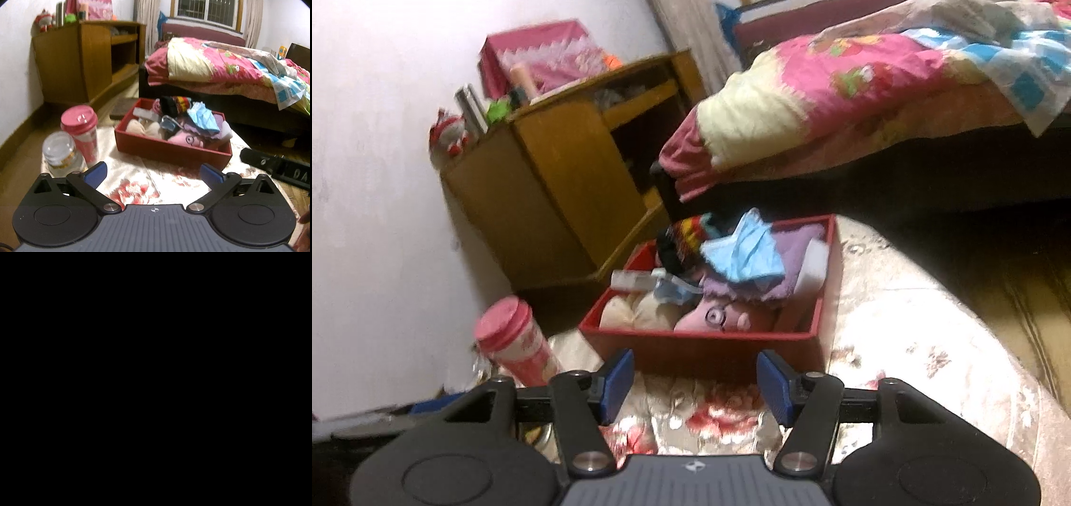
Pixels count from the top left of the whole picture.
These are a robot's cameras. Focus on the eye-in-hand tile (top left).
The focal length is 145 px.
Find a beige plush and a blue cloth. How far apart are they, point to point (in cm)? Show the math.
Beige plush: pixel (143, 127), depth ≈ 35.4 cm
Blue cloth: pixel (203, 118), depth ≈ 33.4 cm
Difference across the image ≈ 14.7 cm
Depth difference = 35.4 − 33.4 = 2.0 cm
Total distance = √(difference across the image² + depth difference²) = √(14.7² + 2.0²) = 14.8 cm
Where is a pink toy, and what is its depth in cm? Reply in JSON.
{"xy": [186, 139], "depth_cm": 32.8}
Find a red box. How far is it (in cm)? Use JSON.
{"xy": [170, 153], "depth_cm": 32.5}
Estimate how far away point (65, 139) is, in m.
0.211
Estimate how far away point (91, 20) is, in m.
0.554
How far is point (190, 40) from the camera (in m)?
1.178
